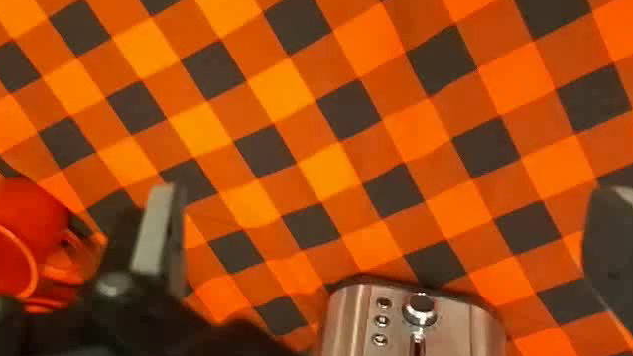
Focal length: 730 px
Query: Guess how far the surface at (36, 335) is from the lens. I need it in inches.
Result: 4.2 inches
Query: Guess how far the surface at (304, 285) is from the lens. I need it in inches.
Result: 26.5 inches
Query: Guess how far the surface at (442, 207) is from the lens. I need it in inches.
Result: 23.7 inches
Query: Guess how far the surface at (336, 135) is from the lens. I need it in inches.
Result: 22.8 inches
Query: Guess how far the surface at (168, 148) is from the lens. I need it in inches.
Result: 24.2 inches
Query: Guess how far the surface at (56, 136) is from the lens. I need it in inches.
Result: 24.7 inches
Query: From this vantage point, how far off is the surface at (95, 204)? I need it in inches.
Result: 25.8 inches
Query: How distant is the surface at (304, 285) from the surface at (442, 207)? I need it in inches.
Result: 6.0 inches
